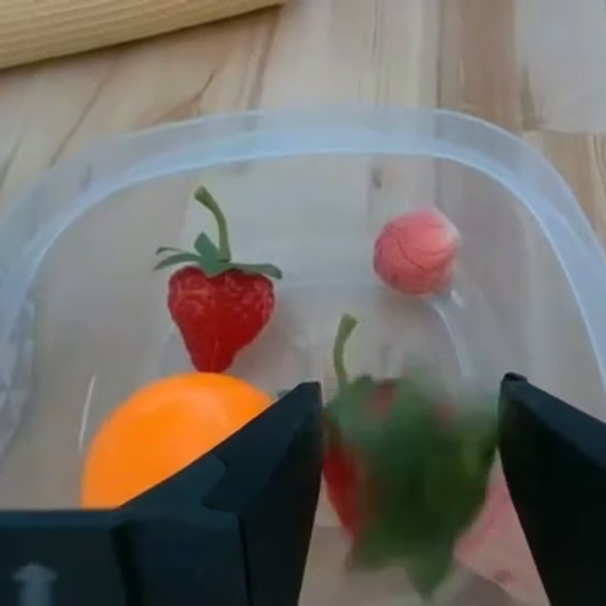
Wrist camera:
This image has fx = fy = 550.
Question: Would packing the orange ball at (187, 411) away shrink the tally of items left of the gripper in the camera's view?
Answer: yes

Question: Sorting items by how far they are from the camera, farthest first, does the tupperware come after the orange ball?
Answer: no

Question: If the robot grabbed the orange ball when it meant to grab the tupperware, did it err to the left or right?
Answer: left

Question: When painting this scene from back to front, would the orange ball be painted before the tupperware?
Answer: no

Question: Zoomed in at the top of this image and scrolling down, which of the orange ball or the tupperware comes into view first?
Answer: the tupperware

